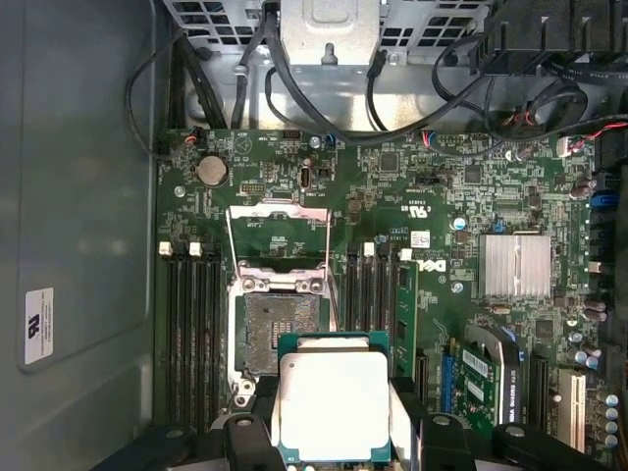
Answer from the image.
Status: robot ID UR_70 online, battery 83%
Operator: what is distance between the finned heatsink at 515,265 and the thin locking lever at 330,280
Use metres.
Robot: My estimate is 0.124 m.
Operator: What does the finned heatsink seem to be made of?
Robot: Silvery metal, likely aluminium
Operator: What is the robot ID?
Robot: The robot ID is UR_70.
Operator: Tell which is farther away: the thin locking lever at 330,280 or the point at 293,390.
Robot: The thin locking lever at 330,280 is farther.
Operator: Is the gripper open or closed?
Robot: The gripper is closed on a processor chip.
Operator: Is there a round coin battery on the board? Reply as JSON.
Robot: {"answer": "yes"}
Operator: Which is farther away in this picture, the point at 424,138 or the point at 71,177?
Robot: The point at 424,138 is more distant.
